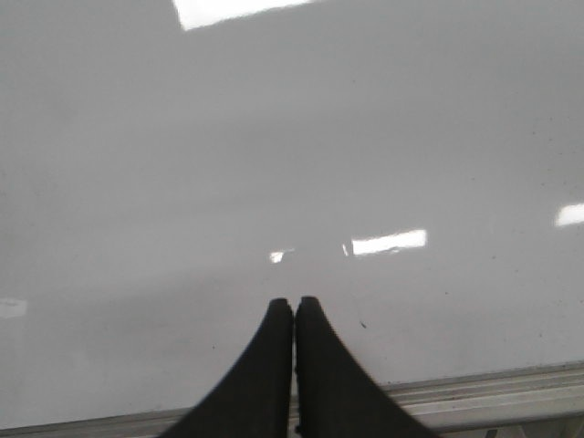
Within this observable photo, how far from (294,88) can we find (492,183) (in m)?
0.087

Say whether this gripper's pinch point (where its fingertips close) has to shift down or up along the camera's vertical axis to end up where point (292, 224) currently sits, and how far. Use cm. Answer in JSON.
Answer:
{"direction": "up", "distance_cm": 2.6}

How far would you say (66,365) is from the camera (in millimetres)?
185

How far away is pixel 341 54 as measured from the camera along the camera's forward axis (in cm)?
18.0

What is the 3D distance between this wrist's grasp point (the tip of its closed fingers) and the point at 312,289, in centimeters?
6.3

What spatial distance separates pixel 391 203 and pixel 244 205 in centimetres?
6.0

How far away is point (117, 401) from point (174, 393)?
0.024 metres

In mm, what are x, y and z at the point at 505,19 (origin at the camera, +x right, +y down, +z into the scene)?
(82, -74, 176)

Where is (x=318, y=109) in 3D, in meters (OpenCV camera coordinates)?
(0.009, -0.040, 0.181)

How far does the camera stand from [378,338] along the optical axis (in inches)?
6.98

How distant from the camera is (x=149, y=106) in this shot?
0.185 meters

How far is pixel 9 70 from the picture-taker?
0.189 m

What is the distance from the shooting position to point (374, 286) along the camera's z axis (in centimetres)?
17.8

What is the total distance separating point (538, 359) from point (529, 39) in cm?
12.4

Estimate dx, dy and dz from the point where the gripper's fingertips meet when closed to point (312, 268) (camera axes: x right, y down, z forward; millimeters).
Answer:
(6, -8, 63)

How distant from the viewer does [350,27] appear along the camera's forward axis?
0.180 m

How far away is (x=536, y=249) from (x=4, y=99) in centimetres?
22.5

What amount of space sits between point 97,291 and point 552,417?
0.183m

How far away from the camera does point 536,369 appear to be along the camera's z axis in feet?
0.564

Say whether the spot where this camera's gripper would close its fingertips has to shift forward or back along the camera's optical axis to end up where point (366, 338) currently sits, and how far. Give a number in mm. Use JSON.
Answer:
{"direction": "forward", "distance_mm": 60}

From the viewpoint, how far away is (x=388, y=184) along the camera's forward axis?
179 mm

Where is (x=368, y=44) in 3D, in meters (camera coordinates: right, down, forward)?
(0.029, -0.066, 0.180)
